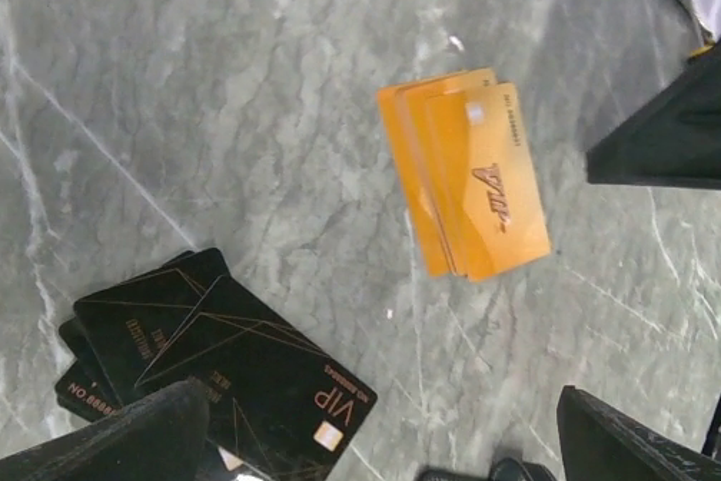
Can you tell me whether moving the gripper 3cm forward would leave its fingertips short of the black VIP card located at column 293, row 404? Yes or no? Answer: Yes
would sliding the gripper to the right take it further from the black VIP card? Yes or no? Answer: Yes
